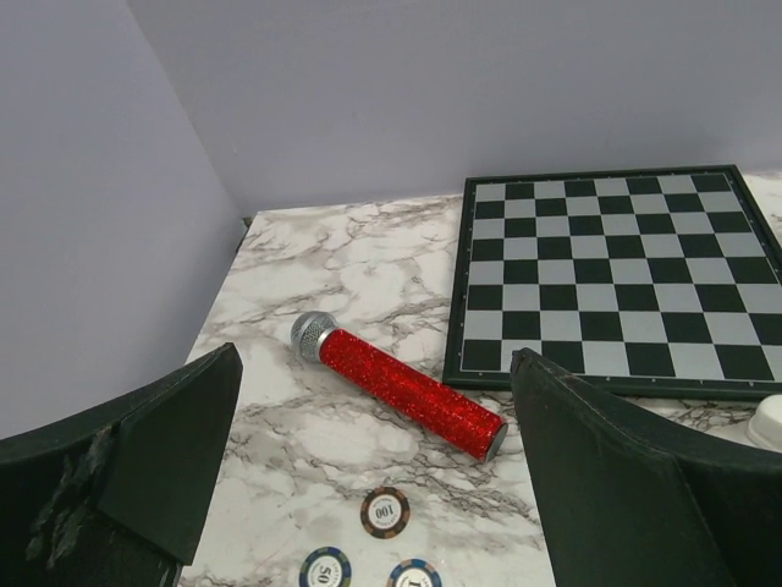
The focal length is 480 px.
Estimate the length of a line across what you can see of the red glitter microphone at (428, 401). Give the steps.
Physical size ≈ 22.2 cm
Endpoints: (295, 324), (501, 443)
Apparent size = sqrt((501 - 295)^2 + (443 - 324)^2) = 238 px
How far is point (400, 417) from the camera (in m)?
0.435
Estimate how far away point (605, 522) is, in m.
0.084
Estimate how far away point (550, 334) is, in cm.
44.2
